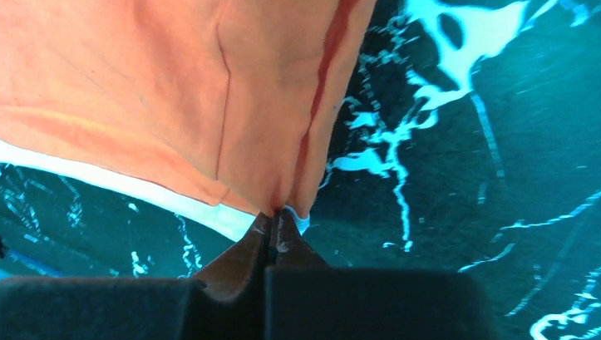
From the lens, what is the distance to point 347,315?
0.104ft

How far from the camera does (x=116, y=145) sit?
15.5 cm

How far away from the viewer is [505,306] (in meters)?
0.152

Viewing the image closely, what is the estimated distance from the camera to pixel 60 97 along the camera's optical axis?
0.148 metres

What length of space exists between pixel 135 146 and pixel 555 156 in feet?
0.498

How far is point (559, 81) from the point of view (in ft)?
0.293

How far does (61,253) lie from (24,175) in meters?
0.096

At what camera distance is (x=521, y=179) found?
11.0 cm

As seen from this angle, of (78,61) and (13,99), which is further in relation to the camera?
(13,99)

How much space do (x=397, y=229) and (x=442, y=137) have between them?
0.153 ft

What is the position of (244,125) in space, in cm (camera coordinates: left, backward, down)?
(1.9, -12.3, -1.5)

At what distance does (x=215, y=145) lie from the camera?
13.2 centimetres

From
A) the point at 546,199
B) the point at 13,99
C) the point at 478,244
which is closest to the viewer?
the point at 546,199

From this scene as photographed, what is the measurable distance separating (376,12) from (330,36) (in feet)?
0.046

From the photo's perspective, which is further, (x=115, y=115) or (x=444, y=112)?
(x=115, y=115)

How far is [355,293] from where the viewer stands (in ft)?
0.108

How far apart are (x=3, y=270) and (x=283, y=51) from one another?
413mm

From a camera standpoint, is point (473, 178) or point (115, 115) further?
point (115, 115)

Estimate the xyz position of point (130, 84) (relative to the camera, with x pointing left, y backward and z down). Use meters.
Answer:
(0.061, -0.128, -0.031)

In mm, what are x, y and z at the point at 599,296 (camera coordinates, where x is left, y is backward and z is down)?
(-110, -132, 46)

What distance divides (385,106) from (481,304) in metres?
0.082

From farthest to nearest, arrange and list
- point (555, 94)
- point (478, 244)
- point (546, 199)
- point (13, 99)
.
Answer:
1. point (13, 99)
2. point (478, 244)
3. point (546, 199)
4. point (555, 94)

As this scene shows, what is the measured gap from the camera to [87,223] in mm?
223
